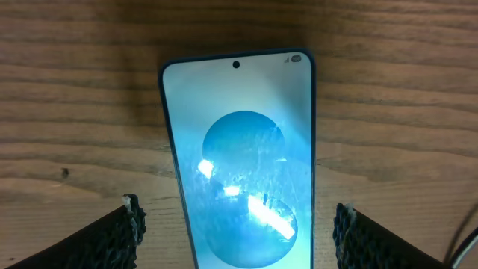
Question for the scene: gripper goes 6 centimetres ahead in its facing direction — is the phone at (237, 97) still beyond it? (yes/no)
no
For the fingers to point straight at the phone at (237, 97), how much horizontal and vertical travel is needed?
left: 0.1 centimetres; up: 3.6 centimetres
